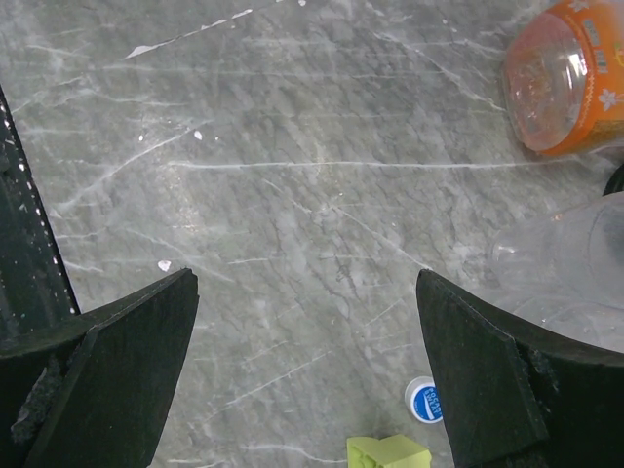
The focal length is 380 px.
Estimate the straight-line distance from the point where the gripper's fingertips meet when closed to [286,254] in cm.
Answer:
15.2

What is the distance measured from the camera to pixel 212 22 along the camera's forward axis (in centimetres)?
31.6

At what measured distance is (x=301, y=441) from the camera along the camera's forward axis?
287 mm

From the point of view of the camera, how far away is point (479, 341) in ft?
0.290

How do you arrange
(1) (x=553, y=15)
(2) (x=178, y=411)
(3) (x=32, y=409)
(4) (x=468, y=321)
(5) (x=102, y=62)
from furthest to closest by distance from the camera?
(5) (x=102, y=62), (2) (x=178, y=411), (1) (x=553, y=15), (4) (x=468, y=321), (3) (x=32, y=409)

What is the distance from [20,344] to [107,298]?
0.783ft

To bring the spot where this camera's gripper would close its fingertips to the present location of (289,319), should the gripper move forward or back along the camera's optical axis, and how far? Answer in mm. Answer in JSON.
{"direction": "forward", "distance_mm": 146}

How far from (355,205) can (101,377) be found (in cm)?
23.8

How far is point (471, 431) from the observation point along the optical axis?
0.306 feet

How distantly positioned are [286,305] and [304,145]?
0.418ft

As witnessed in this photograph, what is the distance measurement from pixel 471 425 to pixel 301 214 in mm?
224

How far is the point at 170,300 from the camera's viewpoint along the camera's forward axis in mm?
123

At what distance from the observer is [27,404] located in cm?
6.5

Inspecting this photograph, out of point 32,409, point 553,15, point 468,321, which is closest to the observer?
point 32,409

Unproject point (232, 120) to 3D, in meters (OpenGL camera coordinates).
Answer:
(-0.070, 0.090, -0.309)

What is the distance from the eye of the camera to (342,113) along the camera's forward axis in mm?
311

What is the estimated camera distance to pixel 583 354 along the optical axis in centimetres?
6.7

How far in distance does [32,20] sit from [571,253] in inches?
18.81

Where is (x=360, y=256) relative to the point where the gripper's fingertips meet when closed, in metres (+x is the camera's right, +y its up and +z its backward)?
(0.037, -0.001, -0.152)

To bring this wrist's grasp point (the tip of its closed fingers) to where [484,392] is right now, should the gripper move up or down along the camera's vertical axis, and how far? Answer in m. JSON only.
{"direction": "down", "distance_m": 0.018}

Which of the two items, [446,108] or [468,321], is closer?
[468,321]

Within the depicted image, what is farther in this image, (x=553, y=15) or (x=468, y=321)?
(x=553, y=15)

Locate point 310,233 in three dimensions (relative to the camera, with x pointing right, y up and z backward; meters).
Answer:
(-0.007, -0.001, -0.302)

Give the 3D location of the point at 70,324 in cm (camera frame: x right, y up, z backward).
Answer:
(-6.1, -2.3, -9.3)

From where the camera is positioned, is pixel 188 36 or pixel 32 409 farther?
pixel 188 36

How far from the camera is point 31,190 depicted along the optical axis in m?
0.299

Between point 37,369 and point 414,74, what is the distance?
32.0 cm
